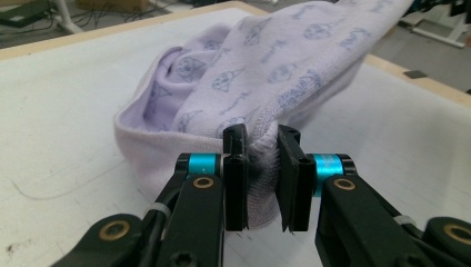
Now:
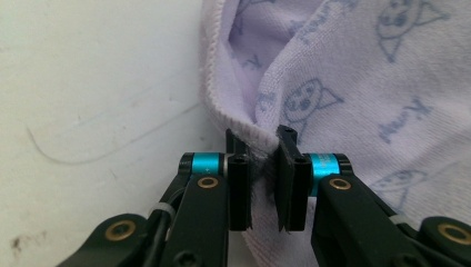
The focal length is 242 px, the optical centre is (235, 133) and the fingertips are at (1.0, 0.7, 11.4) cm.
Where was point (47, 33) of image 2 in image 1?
[23, 121]
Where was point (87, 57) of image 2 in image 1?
[54, 134]
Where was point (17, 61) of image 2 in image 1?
[1, 140]
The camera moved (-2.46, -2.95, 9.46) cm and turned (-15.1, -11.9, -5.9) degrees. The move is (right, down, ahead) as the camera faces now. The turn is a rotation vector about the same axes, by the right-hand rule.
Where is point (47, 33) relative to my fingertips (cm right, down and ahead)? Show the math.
Match in image 1: (23, 121)
Lens distortion: small
Without the rotation = (23, 121) rotated by (15.1, 11.9, 5.9) degrees = (96, 43)
Parallax in x = 96 - 47 = 49 px
Pixels from centre = 96 - 235 = -139 px
Depth = (focal length * move right - pixels from centre * move ahead) / parallax = (242 * (-2.46) - (-139) * 9.46) / 49 = (-595.32 - (-1314.94)) / 49 = 719.62 / 49 = 14.7 cm
Right of the camera ~ -11.6 cm
Down from the camera ~ -6.1 cm
Offset = (right, down, depth) - fingertips = (-11.6, -6.1, 14.7) - (1.0, 0.7, 11.4) = (-12.6, -6.8, 3.3) cm
Is that point where the fingertips would close? no
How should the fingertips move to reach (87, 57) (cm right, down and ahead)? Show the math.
Match in image 1: (54, 134)
Lens distortion: small
Without the rotation = (54, 134) rotated by (15.1, 11.9, 5.9) degrees = (121, 57)
Parallax in x = 121 - 87 = 34 px
Pixels from centre = 121 - 235 = -114 px
Depth = (focal length * move right - pixels from centre * move ahead) / parallax = (242 * (-2.46) - (-114) * 9.46) / 34 = (-595.32 - (-1078.44)) / 34 = 483.12 / 34 = 14.2 cm
Right of the camera ~ -8.8 cm
Down from the camera ~ -4.5 cm
Offset = (right, down, depth) - fingertips = (-8.8, -4.5, 14.2) - (1.0, 0.7, 11.4) = (-9.8, -5.2, 2.8) cm
Is that point where the fingertips would close? no
